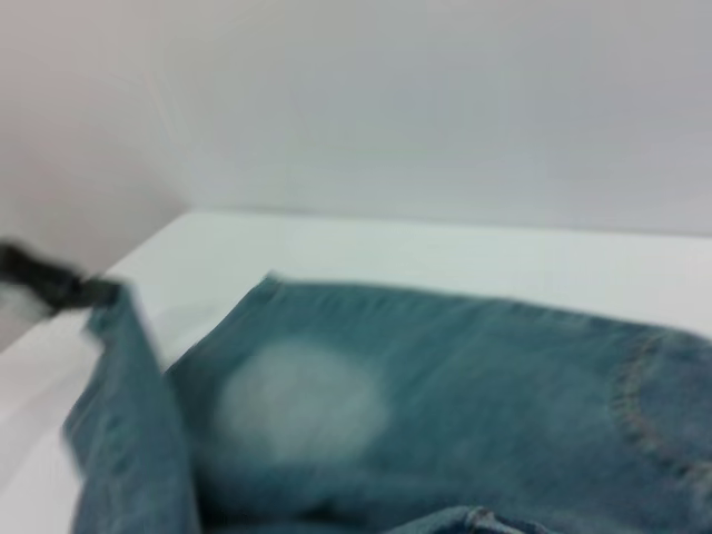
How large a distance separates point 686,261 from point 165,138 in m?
0.637

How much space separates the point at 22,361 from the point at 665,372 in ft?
2.266

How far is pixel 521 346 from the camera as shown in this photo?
0.406 meters

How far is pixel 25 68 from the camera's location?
97.1 cm

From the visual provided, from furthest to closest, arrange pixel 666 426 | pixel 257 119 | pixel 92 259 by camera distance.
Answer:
1. pixel 92 259
2. pixel 257 119
3. pixel 666 426

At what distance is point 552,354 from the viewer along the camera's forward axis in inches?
15.31

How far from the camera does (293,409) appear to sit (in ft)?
1.473

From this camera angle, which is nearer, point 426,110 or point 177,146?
point 426,110

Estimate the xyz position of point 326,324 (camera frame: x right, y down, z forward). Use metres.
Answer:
(-0.029, 0.044, 0.525)

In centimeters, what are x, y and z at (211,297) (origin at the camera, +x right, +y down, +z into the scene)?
(-15.4, 3.0, 68.3)

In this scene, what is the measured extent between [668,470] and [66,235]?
1344mm

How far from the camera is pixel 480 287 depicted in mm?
492

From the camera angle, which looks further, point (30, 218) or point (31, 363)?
point (30, 218)

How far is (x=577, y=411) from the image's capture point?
34.6cm

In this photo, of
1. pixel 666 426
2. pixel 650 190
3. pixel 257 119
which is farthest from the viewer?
pixel 257 119

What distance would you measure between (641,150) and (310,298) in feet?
0.923

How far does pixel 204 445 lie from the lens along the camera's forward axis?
459mm

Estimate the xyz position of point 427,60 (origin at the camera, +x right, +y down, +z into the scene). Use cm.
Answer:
(4.6, -15.0, 48.7)

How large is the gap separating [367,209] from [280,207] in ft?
0.499

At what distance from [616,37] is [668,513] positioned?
10.15 inches

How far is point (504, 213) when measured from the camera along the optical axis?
0.540 metres

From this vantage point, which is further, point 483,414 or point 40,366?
point 40,366

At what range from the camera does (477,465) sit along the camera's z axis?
0.347 meters
